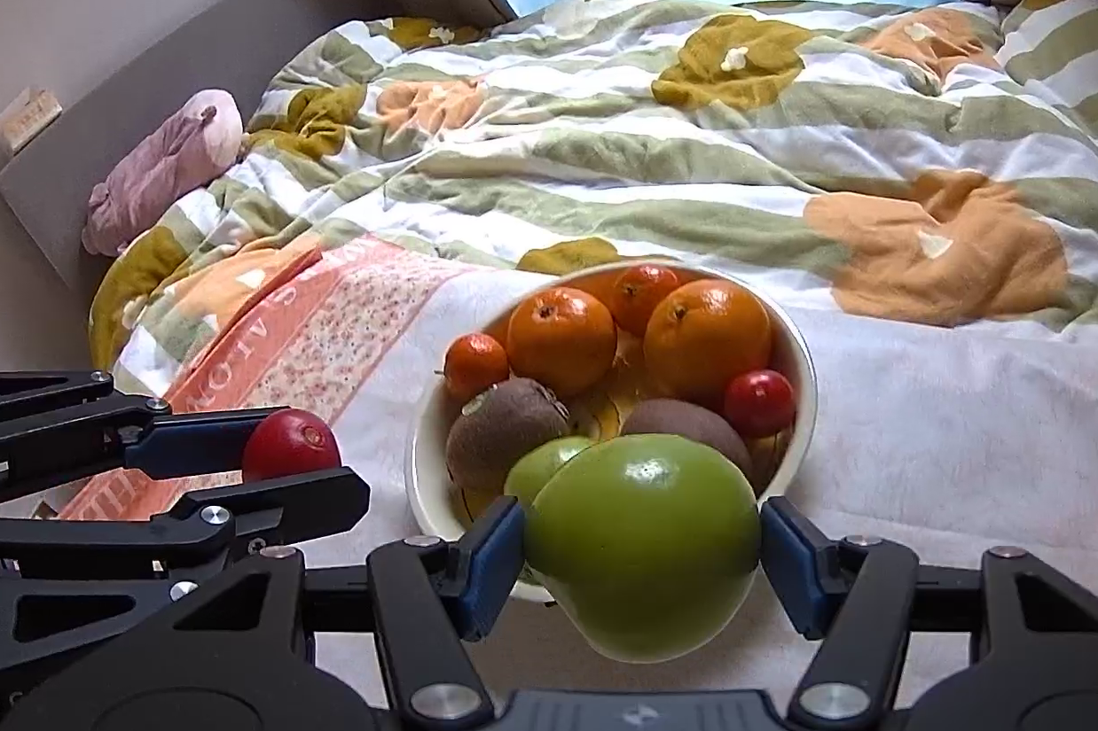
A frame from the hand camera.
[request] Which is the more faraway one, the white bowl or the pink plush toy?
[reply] The pink plush toy is the farther one.
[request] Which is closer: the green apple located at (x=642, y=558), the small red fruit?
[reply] It looks like the green apple is nearer.
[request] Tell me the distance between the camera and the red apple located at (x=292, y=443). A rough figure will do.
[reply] I'd say 16cm.
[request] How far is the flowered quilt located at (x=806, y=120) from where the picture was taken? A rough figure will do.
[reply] Roughly 78cm.
